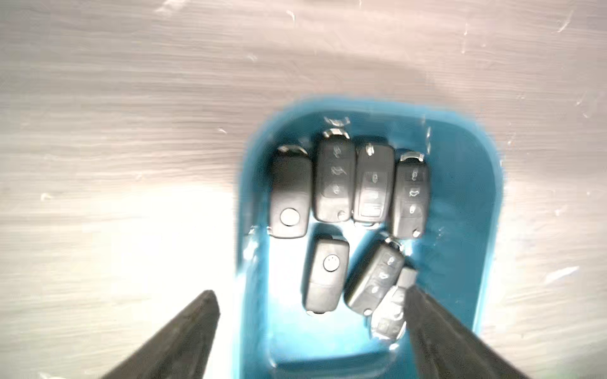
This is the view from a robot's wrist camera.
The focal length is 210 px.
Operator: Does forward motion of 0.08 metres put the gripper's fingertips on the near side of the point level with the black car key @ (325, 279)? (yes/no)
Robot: no
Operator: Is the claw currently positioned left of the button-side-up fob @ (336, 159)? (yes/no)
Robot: yes
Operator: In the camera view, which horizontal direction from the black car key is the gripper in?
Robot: left
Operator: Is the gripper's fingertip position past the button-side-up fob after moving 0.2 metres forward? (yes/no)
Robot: yes
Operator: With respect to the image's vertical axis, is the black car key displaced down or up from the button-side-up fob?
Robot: down
